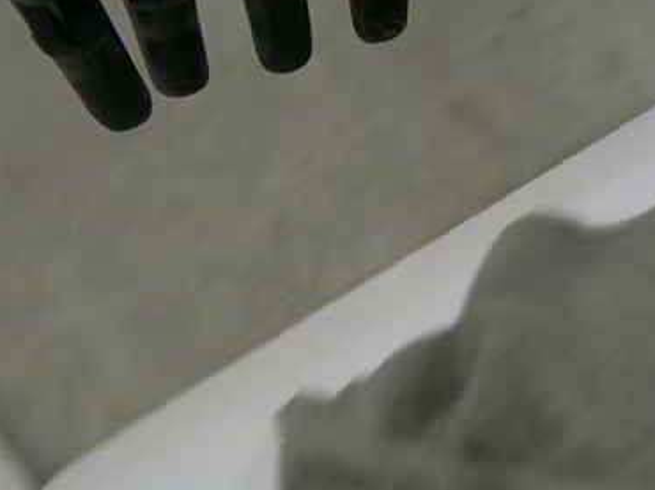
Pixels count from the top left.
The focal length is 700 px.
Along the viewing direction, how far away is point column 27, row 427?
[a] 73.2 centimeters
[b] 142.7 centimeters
a
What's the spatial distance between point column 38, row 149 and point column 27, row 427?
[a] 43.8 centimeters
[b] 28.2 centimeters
b
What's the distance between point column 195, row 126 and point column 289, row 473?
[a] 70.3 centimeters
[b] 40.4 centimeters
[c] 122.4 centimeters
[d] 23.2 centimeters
b
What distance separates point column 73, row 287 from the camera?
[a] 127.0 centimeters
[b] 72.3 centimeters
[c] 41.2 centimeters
b
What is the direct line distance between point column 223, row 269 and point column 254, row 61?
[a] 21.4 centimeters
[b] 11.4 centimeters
a
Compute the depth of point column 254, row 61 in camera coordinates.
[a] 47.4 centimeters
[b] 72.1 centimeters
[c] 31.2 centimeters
b
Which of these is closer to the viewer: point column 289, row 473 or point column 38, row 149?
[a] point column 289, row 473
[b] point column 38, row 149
a
